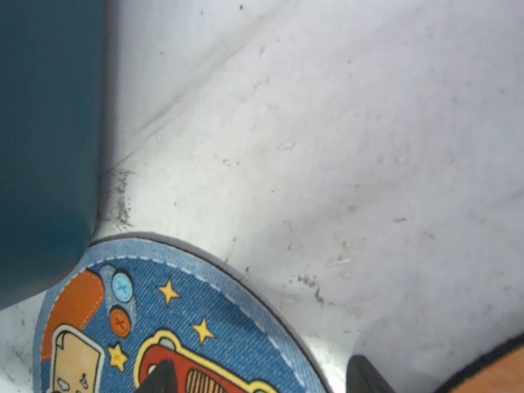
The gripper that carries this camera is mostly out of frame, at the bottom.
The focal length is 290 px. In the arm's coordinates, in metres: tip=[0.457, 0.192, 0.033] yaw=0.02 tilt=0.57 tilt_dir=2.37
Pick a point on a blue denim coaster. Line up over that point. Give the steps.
Blue denim coaster: pixel (230, 360)
Going straight down, the gripper lands at: (276, 354)
Offset right in the image: about -0.019 m
Offset up in the image: about -0.007 m
Image right, in the arm's axes = (cos(yaw), sin(yaw)) = (cos(0.02), sin(0.02)) = (1.000, 0.020)
Image up, in the arm's axes = (-sin(yaw), cos(yaw)) = (-0.020, 1.000)
Move = offset right * image right + offset up * image up = -0.019 * (1.000, 0.020) + (-0.007) * (-0.020, 1.000) = (-0.019, -0.007) m
New position = tip + move = (0.457, 0.192) + (-0.019, -0.007) = (0.438, 0.185) m
Length of the move = sqrt((-0.019)^2 + (-0.007)^2) = 0.02025 m
Lined up already (within 0.02 m)? 0.02025 >= 0.02, so no
